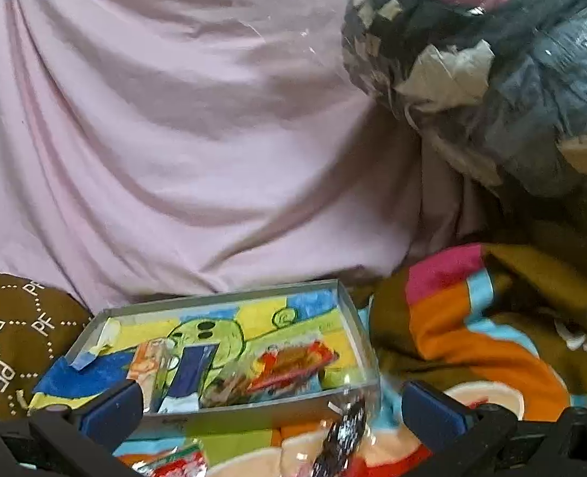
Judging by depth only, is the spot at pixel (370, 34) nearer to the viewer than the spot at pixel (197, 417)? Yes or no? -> no
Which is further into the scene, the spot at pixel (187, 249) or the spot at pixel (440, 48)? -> the spot at pixel (187, 249)
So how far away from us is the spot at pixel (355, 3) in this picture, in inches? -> 15.5 inches
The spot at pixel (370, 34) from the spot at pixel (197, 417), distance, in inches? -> 15.7 inches
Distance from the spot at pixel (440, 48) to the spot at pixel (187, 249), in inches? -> 16.2 inches
